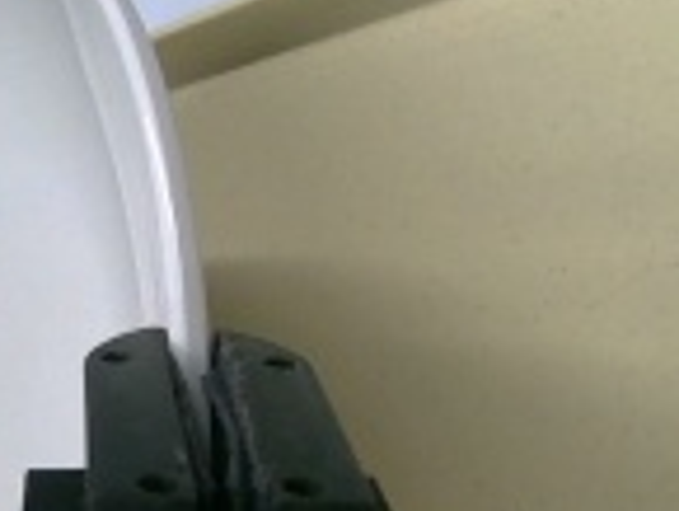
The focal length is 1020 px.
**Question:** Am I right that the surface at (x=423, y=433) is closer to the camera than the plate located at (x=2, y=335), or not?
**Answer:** Yes

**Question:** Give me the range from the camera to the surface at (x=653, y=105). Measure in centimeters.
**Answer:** Approximately 16.5 centimeters

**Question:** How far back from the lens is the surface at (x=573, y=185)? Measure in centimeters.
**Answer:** Approximately 16.7 centimeters

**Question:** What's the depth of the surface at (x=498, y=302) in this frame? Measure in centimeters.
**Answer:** Approximately 16.7 centimeters

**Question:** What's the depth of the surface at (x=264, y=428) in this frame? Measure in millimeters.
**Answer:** Approximately 86 millimeters

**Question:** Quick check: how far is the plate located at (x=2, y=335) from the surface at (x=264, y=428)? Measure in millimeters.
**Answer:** Approximately 131 millimeters

